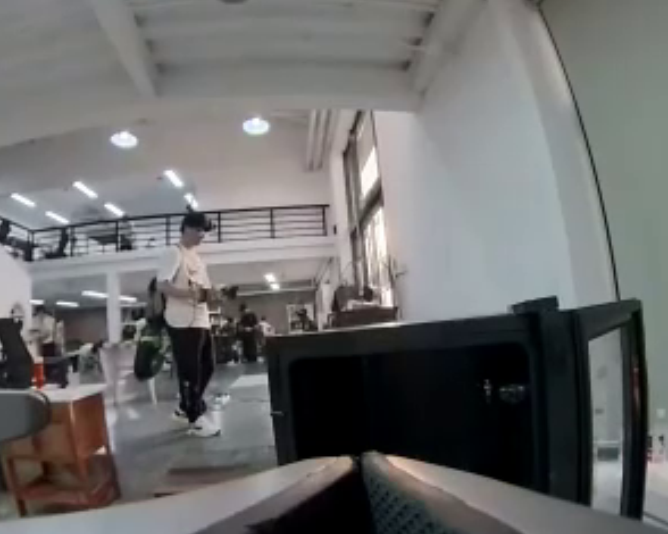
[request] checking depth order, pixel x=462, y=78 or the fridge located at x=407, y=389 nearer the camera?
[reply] That would be the fridge located at x=407, y=389.
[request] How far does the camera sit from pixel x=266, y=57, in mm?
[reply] Close to 2409 millimetres.
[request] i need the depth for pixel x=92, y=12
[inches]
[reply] Approximately 65.3 inches.
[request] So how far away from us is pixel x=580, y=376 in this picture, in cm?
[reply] Estimated at 31.1 centimetres.
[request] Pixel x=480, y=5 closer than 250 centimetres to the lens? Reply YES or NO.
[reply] YES
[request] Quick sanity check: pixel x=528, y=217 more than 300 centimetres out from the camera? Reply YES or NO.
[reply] NO
